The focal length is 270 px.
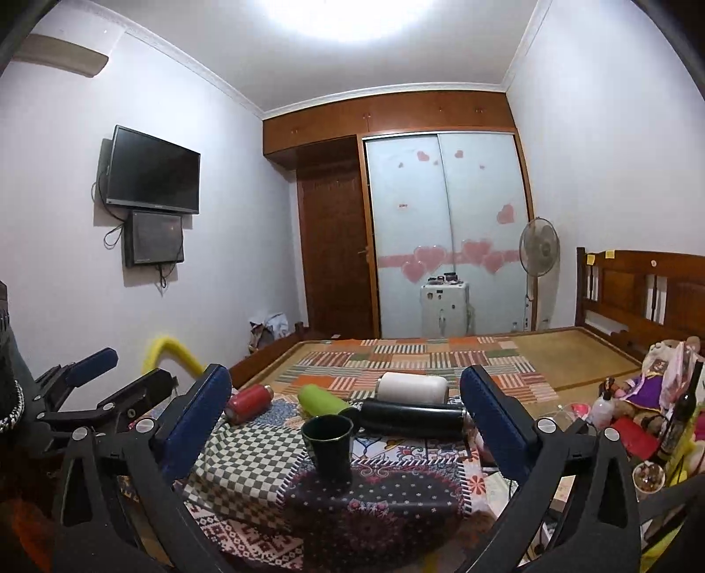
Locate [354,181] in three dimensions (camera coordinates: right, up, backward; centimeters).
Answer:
(10.8, 127.1, -294.7)

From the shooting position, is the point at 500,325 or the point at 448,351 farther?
the point at 500,325

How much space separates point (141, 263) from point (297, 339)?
1053mm

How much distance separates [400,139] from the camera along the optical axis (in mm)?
2194

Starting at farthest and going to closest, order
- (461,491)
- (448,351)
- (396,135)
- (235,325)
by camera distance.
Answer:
1. (396,135)
2. (235,325)
3. (448,351)
4. (461,491)

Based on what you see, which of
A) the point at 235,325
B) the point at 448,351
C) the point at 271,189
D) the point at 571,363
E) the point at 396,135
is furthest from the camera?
the point at 271,189

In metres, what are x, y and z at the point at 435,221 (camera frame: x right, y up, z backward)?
(0.787, 0.612, -2.228)

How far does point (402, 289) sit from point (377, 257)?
0.357 metres

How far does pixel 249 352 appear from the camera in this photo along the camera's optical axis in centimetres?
218.0

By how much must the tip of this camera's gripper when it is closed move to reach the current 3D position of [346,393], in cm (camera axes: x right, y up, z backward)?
(0.6, -35.1, -86.9)

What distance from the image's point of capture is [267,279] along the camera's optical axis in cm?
256.8

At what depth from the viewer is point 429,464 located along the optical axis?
1.121 feet

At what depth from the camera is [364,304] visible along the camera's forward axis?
3.082 m

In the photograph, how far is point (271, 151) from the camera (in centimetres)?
247.2

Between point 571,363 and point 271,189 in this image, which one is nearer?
point 571,363

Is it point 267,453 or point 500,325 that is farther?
point 500,325

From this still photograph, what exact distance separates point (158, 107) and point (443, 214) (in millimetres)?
2346

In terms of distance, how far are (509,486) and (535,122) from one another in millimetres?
2416

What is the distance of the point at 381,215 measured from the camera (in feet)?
7.701

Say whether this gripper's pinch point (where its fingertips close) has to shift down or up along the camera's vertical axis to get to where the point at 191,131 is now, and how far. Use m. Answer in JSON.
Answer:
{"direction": "up", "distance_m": 1.168}

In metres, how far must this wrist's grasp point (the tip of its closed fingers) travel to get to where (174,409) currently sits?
0.081

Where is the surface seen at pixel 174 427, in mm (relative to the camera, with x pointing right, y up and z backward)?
(-57, -45, -69)

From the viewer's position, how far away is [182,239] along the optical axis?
4.592 ft

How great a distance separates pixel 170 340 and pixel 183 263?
496mm

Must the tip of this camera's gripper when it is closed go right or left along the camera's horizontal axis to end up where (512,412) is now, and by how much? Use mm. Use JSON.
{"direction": "right", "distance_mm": 59}

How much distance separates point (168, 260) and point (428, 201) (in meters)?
2.048

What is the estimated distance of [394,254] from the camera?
236.2cm
